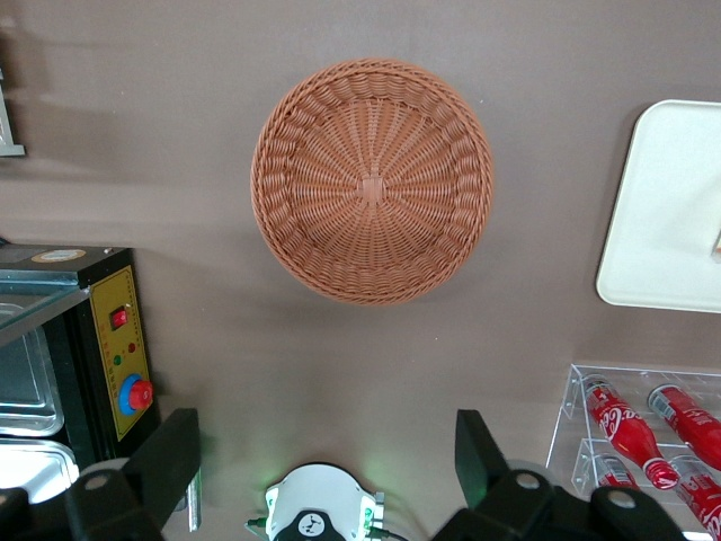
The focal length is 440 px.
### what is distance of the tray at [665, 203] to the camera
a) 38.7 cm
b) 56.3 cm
b

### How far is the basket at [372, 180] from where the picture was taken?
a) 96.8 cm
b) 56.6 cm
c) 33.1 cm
b

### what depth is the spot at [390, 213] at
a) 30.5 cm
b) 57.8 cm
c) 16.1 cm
b

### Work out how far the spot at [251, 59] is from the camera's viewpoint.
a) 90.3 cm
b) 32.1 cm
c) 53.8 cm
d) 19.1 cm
c

